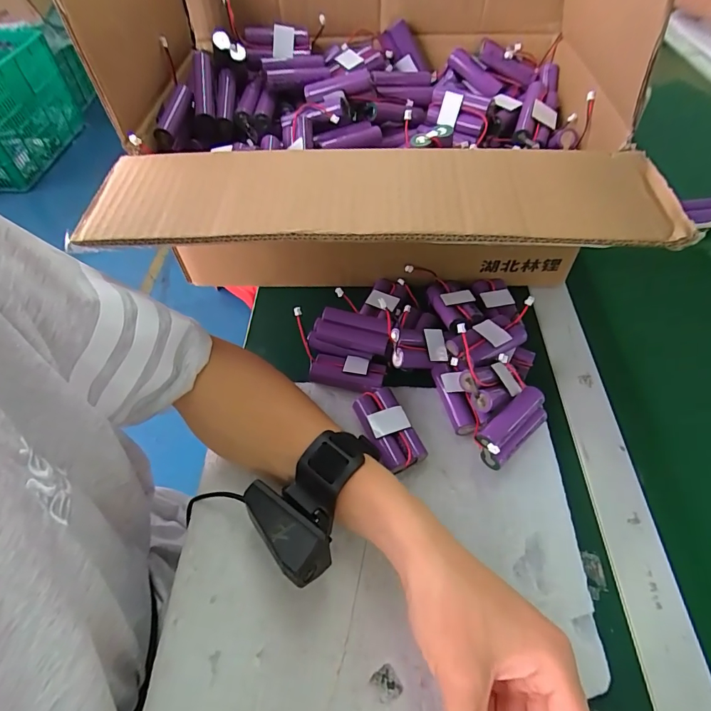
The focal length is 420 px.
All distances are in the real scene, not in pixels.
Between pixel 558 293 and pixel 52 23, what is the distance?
2.507 meters

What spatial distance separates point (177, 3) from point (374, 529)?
1.764ft

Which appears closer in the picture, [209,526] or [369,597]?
[369,597]

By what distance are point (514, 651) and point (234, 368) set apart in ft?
0.788

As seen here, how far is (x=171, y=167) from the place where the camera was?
327 millimetres

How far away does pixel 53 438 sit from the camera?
0.243m

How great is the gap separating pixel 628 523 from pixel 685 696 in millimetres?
101

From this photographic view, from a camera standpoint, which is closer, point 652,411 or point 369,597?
point 369,597

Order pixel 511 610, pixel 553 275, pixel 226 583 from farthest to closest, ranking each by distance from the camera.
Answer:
pixel 553 275, pixel 226 583, pixel 511 610

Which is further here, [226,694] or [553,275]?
[553,275]

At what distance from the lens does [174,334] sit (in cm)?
29.5

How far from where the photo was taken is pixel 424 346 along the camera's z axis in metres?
0.371

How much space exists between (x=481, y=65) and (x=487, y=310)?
0.269 metres

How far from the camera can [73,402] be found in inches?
9.26

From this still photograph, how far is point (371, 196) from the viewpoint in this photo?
0.995 ft

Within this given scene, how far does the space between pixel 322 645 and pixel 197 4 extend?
1.979ft

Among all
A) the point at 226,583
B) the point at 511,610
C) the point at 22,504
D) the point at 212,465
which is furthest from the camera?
the point at 212,465

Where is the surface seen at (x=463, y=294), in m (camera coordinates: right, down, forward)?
(0.108, -0.061, 0.414)

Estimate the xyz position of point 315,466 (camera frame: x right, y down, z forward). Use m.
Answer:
(-0.025, 0.071, 0.267)

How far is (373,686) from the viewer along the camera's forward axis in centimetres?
25.4

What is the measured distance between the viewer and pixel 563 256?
41.7 centimetres

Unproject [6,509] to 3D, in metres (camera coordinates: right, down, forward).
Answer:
(-0.151, 0.067, 0.180)

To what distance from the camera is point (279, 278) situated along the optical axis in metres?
0.452
